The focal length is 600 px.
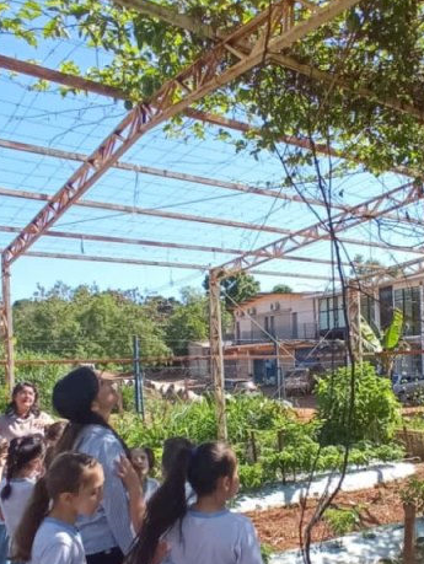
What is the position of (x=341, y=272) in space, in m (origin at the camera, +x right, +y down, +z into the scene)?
(0.81, -0.05, 3.75)

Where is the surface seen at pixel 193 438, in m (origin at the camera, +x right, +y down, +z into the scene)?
(-0.30, 2.68, 10.04)

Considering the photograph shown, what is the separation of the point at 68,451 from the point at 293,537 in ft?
13.5

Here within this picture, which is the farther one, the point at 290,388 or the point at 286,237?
the point at 290,388

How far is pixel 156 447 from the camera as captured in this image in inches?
379

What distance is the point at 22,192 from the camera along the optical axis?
8.61m

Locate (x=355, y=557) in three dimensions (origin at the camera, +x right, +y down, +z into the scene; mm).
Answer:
(1288, 2476, 4996)

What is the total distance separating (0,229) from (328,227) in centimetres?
797

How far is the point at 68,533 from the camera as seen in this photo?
211 cm

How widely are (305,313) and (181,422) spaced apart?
74.5ft

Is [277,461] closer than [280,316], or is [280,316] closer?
[277,461]

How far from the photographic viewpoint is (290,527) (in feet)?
20.2

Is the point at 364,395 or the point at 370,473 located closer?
the point at 370,473

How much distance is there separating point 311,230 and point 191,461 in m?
7.74

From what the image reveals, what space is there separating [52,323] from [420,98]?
1173 inches

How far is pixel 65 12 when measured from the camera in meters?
4.03

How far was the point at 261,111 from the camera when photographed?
4714mm

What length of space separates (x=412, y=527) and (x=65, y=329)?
1175 inches

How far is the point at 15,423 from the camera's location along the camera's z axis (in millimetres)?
4919

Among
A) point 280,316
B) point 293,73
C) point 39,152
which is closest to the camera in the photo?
point 293,73

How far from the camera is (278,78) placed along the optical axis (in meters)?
4.39

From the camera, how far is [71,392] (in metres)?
2.83

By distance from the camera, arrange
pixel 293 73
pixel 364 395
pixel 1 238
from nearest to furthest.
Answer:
pixel 293 73 < pixel 364 395 < pixel 1 238
